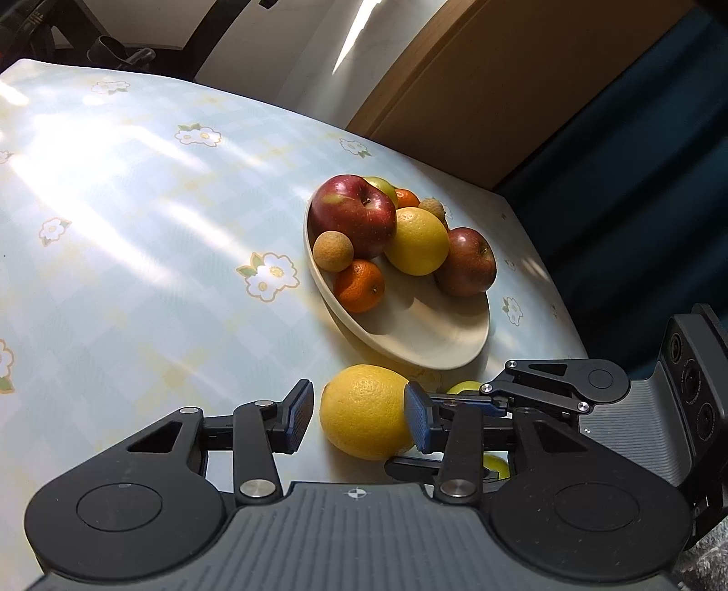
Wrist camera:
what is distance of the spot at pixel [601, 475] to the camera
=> 5.4 cm
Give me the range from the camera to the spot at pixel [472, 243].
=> 29.7 cm
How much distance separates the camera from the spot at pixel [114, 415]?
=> 13.8 cm
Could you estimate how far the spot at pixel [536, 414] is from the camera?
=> 9.1 cm
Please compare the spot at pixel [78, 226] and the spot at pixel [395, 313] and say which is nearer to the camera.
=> the spot at pixel [78, 226]
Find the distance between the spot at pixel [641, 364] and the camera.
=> 47.6 cm
